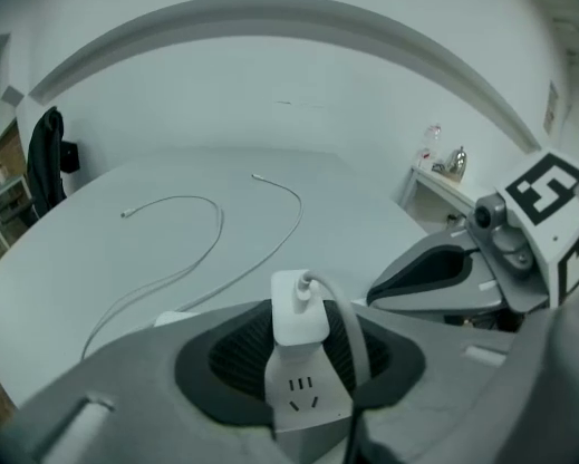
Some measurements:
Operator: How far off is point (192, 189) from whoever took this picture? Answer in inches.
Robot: Approximately 15.0 in.
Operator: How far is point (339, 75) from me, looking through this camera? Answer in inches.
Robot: Depth: 25.6 in.
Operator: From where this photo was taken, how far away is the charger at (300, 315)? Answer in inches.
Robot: Maybe 3.7 in.
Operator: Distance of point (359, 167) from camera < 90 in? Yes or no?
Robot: Yes
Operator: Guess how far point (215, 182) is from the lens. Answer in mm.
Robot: 420 mm.
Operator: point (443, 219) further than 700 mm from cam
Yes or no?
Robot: Yes
